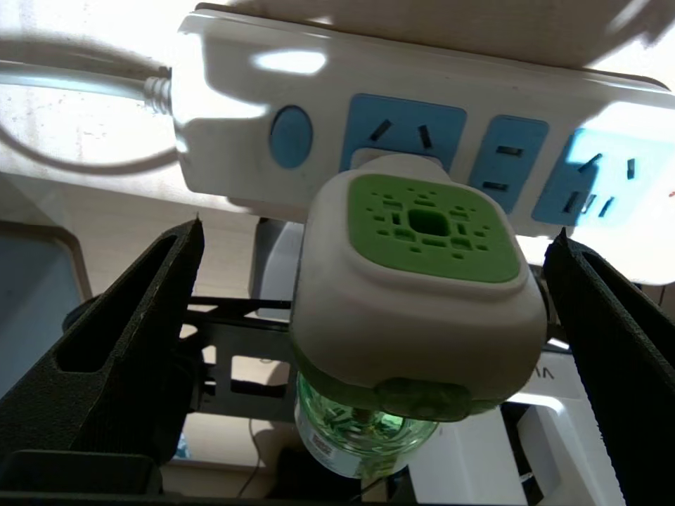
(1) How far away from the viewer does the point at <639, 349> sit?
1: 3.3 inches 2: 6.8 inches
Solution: 1
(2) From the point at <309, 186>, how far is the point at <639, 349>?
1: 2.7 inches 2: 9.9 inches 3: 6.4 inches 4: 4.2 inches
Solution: 4
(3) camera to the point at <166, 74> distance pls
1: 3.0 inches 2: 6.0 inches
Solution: 2
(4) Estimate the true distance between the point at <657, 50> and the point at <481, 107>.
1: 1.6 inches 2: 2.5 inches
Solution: 2
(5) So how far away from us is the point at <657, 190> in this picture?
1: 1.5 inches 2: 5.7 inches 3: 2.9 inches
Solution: 2
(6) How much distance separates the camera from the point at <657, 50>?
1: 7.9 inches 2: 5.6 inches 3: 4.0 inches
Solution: 2
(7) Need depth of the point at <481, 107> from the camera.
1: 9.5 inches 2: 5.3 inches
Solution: 2
